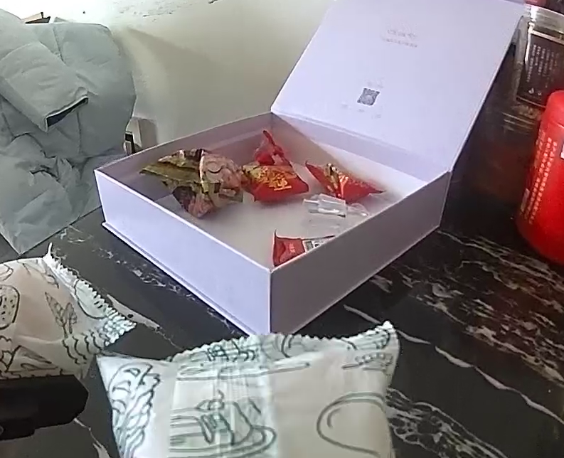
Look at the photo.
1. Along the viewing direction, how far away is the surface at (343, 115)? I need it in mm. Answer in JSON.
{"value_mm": 447}
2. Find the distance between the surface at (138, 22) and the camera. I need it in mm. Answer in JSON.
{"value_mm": 865}
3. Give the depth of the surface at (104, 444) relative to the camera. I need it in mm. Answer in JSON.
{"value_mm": 202}
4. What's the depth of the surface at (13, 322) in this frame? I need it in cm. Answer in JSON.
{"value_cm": 11.9}
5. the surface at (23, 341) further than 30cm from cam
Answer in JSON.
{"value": false}
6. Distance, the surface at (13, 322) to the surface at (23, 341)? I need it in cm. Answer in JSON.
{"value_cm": 0.8}
